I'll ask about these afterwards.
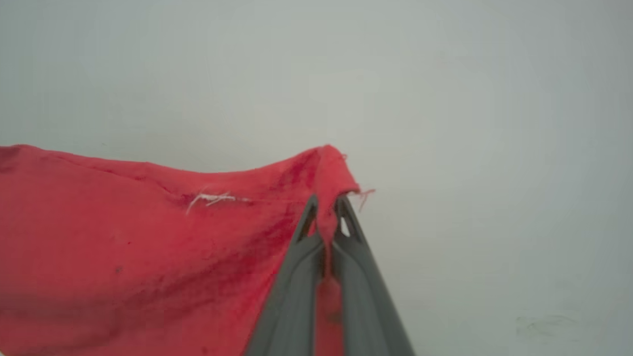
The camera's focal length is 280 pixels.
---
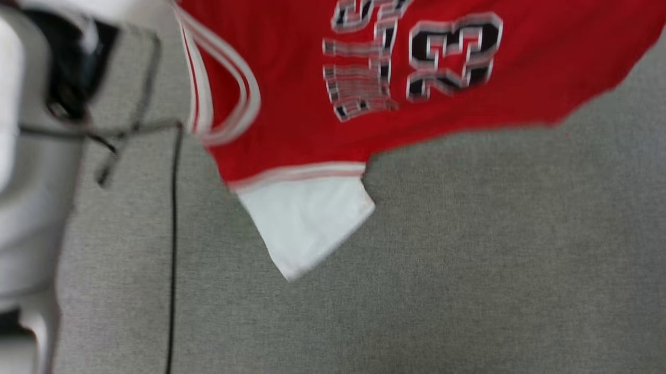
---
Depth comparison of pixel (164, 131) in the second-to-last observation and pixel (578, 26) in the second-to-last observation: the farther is pixel (164, 131) in the second-to-last observation.
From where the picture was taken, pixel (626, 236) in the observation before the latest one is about 33.9 cm away.
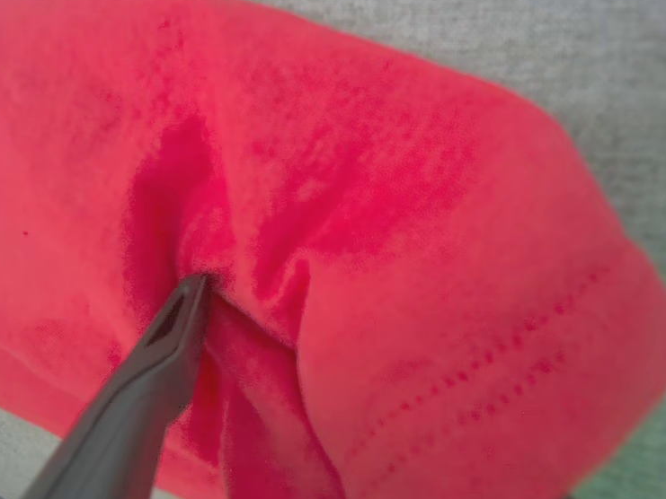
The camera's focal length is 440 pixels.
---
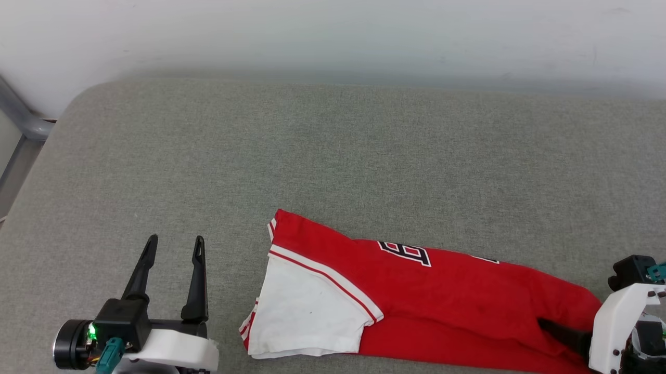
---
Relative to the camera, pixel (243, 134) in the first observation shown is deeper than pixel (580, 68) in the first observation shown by 14.3 cm.
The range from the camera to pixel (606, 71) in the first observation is 29.8 cm.
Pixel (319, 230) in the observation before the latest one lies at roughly 9.2 cm from the camera.
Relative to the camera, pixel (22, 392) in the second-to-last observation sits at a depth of 14.6 cm.
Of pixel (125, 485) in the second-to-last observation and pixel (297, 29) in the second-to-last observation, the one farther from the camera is pixel (297, 29) in the second-to-last observation.
